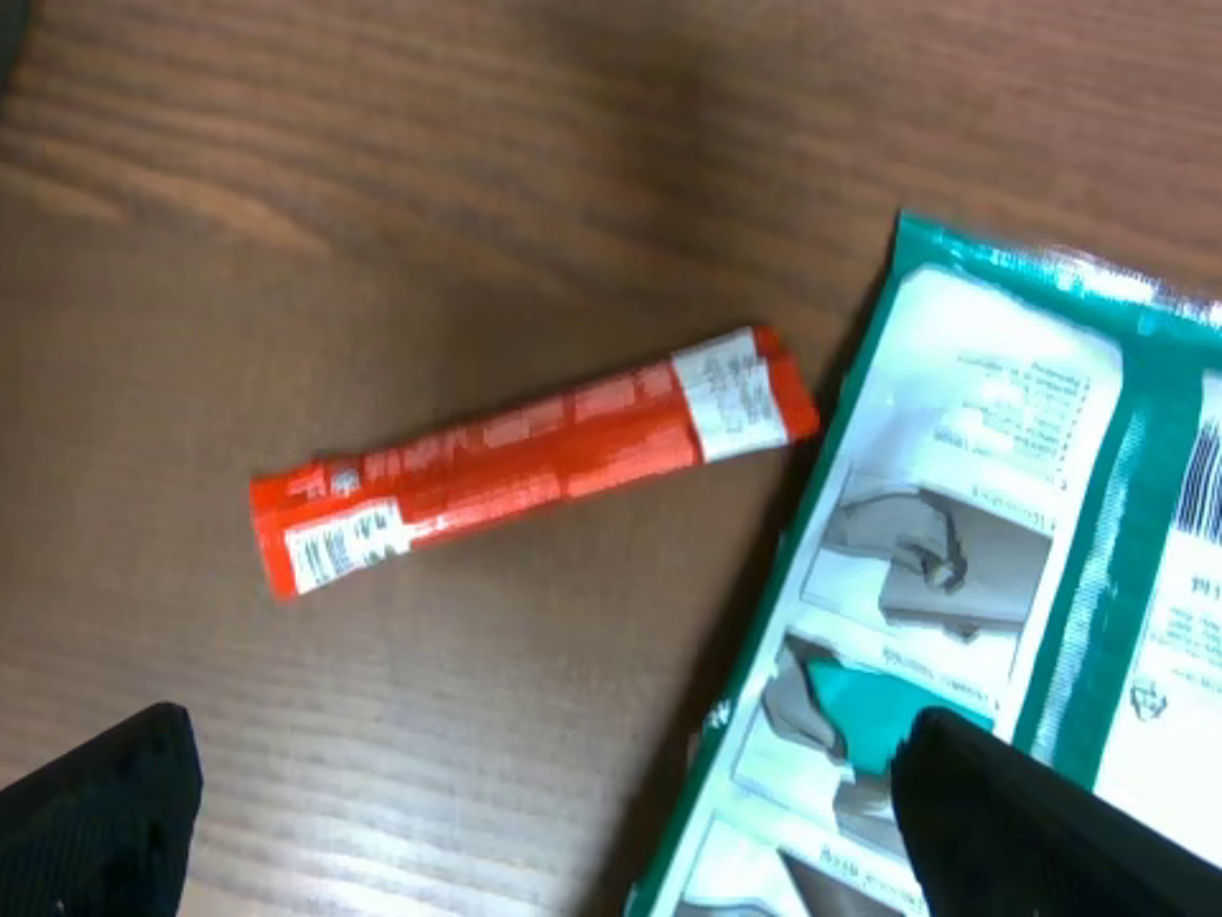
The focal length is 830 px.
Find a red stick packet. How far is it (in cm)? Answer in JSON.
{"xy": [714, 406], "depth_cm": 22.8}
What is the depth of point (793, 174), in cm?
24.6
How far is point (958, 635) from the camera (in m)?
0.198
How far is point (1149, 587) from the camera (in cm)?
19.8
